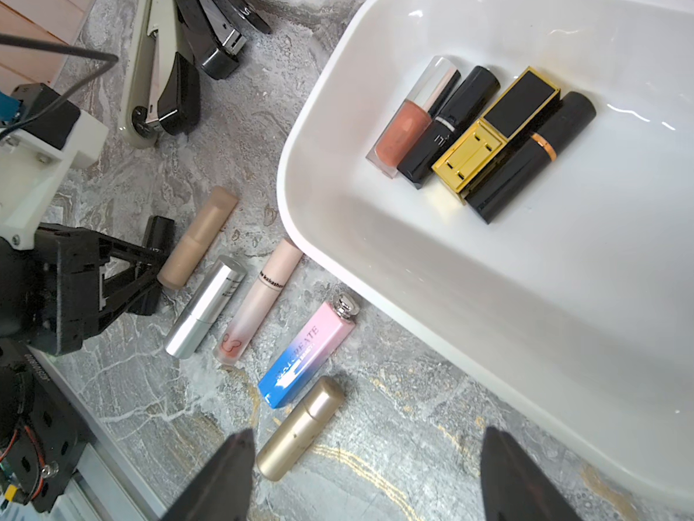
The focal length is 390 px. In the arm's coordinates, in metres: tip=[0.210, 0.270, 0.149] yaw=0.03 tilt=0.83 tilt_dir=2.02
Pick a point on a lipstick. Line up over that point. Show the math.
Lipstick: pixel (563, 127)
Spot straight below the gripper: (475, 399)
Error right in the picture ≈ 0.058 m
Error up in the picture ≈ 0.130 m
Picture right, in the arm's axes = (cos(yaw), sin(yaw)) = (cos(0.03), sin(0.03)) = (1.000, 0.030)
Picture up, in the arm's axes = (-sin(yaw), cos(yaw)) = (-0.030, 1.000)
Move = error right × picture right + error up × picture up = 0.058 × (1.000, 0.030) + 0.130 × (-0.030, 1.000) = (0.054, 0.132) m
Target = tip + move = (0.210, 0.270) + (0.054, 0.132) = (0.264, 0.402) m
Distance to move = √(0.054² + 0.132²) = 0.143 m
Lined up already (within 0.02 m)? 0.143 ≥ 0.02, so no
